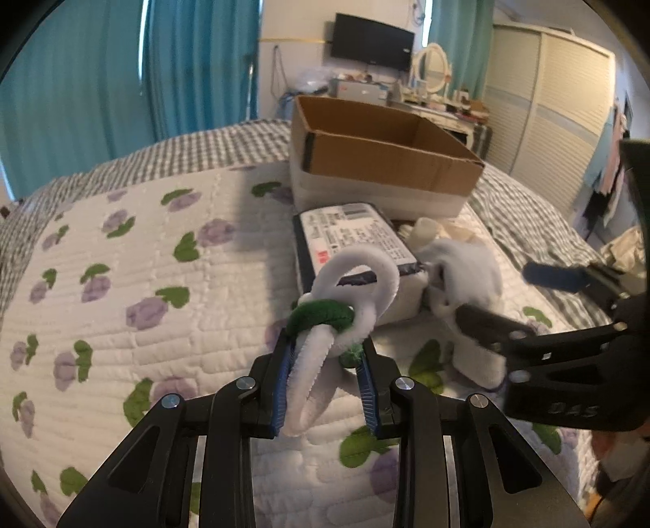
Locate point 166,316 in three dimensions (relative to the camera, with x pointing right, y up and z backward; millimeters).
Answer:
(-128, -36, -176)

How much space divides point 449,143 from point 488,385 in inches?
12.28

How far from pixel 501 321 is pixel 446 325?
0.332ft

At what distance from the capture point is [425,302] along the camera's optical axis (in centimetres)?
16.6

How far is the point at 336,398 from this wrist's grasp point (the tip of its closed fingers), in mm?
49

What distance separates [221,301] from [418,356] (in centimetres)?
16.2

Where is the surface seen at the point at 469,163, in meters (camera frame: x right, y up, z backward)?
(0.163, 0.121, -0.224)

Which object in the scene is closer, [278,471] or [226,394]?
[226,394]

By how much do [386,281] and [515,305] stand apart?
235 millimetres

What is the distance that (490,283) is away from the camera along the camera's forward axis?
5.75 inches

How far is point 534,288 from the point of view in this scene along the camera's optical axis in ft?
0.809

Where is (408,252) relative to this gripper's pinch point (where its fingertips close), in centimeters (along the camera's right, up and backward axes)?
(5.8, 4.9, -3.3)

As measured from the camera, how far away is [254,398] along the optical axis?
7.3 cm

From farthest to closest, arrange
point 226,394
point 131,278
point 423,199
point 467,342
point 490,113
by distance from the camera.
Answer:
point 490,113
point 423,199
point 131,278
point 467,342
point 226,394

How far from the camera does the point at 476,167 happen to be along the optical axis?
22.8 centimetres

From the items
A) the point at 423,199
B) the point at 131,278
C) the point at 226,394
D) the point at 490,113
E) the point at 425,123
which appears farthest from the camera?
the point at 490,113

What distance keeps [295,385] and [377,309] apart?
46 mm

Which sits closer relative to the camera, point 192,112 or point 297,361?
point 297,361

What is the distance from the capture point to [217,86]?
4.712 feet

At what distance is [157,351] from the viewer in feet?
0.508

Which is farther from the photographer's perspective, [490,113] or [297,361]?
[490,113]

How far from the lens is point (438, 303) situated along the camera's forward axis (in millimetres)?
154

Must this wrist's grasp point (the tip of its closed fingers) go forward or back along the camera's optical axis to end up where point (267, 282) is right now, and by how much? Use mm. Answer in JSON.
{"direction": "forward", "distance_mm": 83}

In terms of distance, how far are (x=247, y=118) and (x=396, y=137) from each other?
1830 millimetres

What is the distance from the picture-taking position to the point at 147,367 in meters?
0.146

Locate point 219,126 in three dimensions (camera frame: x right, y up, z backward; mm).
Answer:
(-838, 1203, -1673)

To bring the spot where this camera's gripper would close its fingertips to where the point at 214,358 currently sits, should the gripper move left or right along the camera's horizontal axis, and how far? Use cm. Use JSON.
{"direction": "left", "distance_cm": 7.5}
